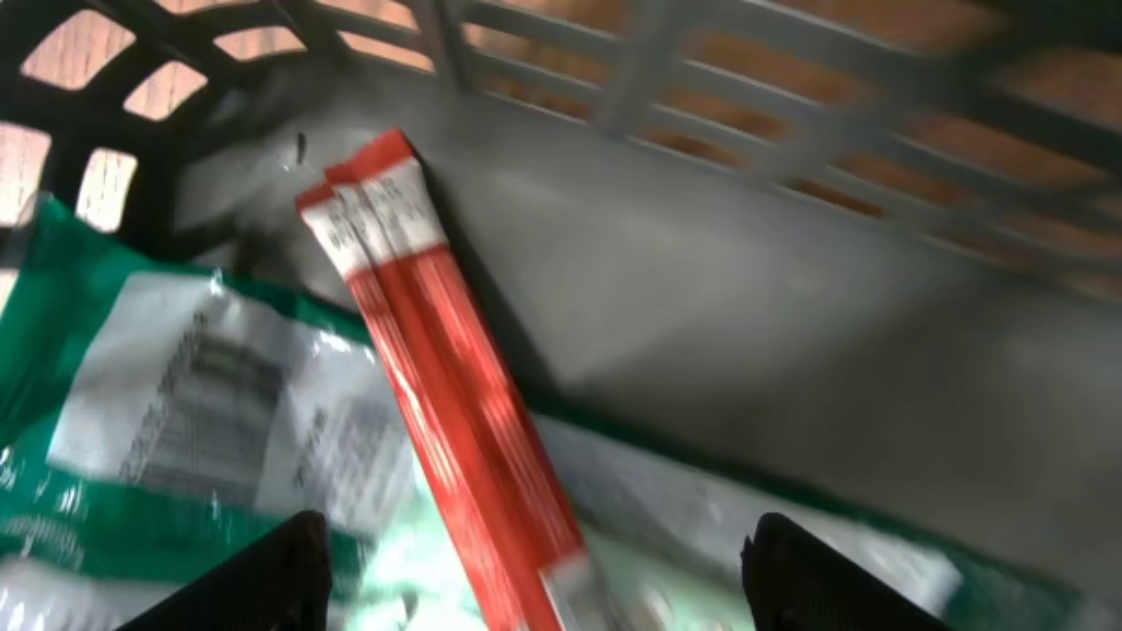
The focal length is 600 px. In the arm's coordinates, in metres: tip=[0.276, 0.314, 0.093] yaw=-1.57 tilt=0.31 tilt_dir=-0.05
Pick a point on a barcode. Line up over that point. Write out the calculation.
Barcode: pixel (206, 456)
Spot straight below the gripper: (525, 437)
Gap right in the picture ≈ -0.077 m
Gap up in the picture ≈ -0.004 m
Picture right, in the arm's axes = (cos(yaw), sin(yaw)) = (cos(-1.57), sin(-1.57)) = (0.001, -1.000)
Picture up, in the arm's axes = (-sin(yaw), cos(yaw)) = (1.000, 0.001)
Move = gap right × picture right + gap up × picture up = -0.077 × (0.001, -1.000) + (-0.004) × (1.000, 0.001) = (-0.004, 0.077) m
Goal = tip + move = (0.276, 0.314) + (-0.004, 0.077) = (0.272, 0.391) m
Length of the move = √((-0.004)² + 0.077²) = 0.077 m
Lined up before the move (within 0.02 m)? 0.077 ≥ 0.02, so no
